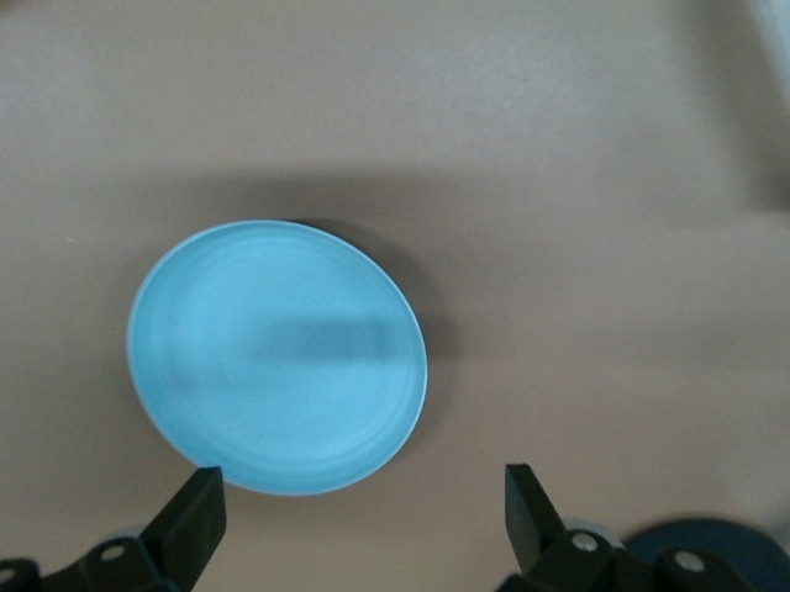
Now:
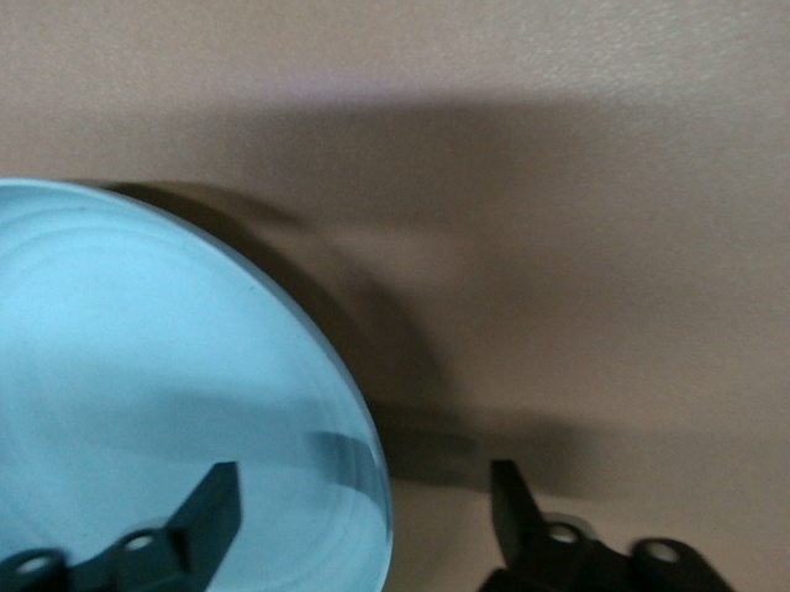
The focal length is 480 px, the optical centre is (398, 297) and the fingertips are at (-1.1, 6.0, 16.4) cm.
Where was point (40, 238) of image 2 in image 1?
[237, 248]
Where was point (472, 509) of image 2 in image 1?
[459, 370]
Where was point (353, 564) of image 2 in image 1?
[402, 406]
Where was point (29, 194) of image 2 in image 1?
[241, 226]
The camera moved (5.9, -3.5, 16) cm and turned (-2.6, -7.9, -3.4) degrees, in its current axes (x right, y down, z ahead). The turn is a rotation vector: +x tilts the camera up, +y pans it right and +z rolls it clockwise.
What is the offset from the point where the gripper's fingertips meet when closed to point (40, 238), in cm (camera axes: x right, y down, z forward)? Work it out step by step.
In image 1: (237, 248)
Lens distortion: small
Corrected for the turn = (237, 248) rotated by (2.6, 7.9, 3.4) degrees = (311, 221)
Shift in x = 311 - 40 = 271 px
Pixels from centre = 311 - 398 = -87 px
Depth = (focal length × move right - pixels from centre × move ahead) / shift = (480 × 5.9 - (-87) × 16) / 271 = (2832 - (-1392)) / 271 = 4224 / 271 = 15.6 cm
Right of the camera ≈ -11.8 cm
Down from the camera ≈ -2.0 cm
Offset = (right, down, depth) - fingertips = (-11.8, -2.0, 15.6) - (-1.1, 6.0, 16.4) = (-10.7, -8.0, -0.8) cm
Between the fingers? no
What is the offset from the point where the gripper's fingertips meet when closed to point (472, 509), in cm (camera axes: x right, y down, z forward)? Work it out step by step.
In image 1: (459, 370)
Lens distortion: small
Corrected for the turn = (459, 370) rotated by (2.6, 7.9, 3.4) degrees = (523, 355)
Shift in y = 355 - 509 = -154 px
Pixels from centre = 355 - 297 = 58 px
Depth = (focal length × move down - pixels from centre × move ahead) / shift = (480 × (-3.5) - 58 × 16) / (-154) = (-1680 - 928) / (-154) = -2608 / (-154) = 16.9 cm
Right of the camera = (x - centre x) × depth / focal length = (472 - 398) × 16.9 / 480 = 2.6 cm
Down from the camera = (y - centre y) × depth / focal length = (509 - 297) × 16.9 / 480 = 7.5 cm
Offset = (right, down, depth) - fingertips = (2.6, 7.5, 16.9) - (-1.1, 6.0, 16.4) = (3.7, 1.5, 0.5) cm
Between the fingers? maybe
